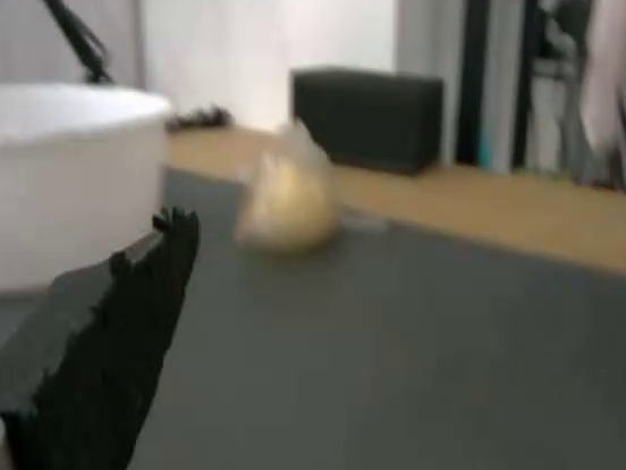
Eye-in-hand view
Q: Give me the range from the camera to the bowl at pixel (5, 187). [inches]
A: Maybe 14.8 inches.
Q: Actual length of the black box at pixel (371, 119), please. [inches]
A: Best guess, 8.4 inches.
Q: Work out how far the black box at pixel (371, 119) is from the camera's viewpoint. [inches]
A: 30.0 inches, roughly.
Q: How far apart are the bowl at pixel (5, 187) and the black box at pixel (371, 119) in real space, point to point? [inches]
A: That's roughly 18.4 inches.
